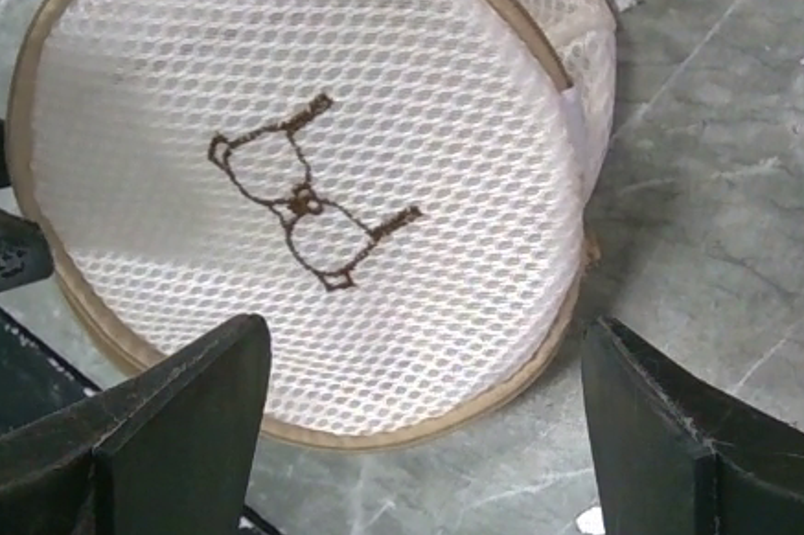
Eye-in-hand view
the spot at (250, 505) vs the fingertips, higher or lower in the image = lower
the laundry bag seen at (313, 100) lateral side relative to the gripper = left
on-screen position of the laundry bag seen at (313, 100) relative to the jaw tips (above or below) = above
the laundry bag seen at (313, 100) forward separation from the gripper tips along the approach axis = 2.9 inches
